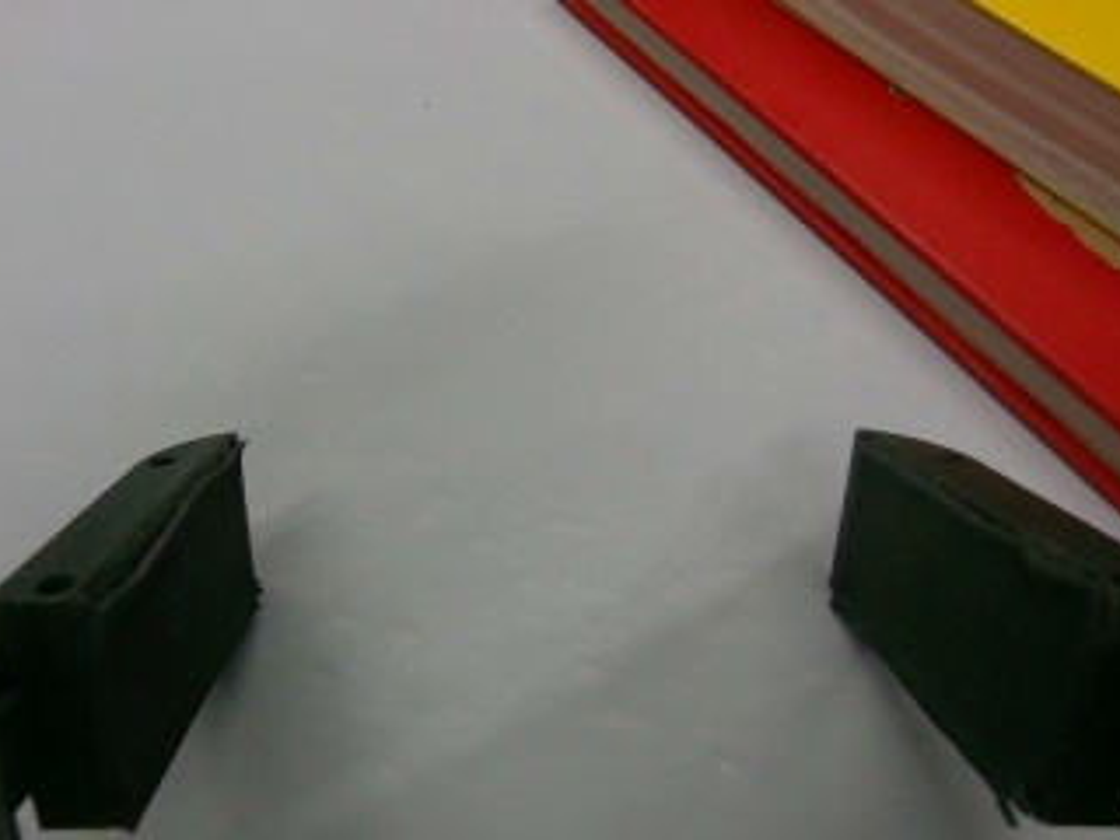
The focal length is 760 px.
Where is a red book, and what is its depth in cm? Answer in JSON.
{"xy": [1051, 323], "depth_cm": 10.9}
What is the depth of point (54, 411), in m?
0.117
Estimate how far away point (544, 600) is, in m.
0.103
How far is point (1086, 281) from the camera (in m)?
0.112
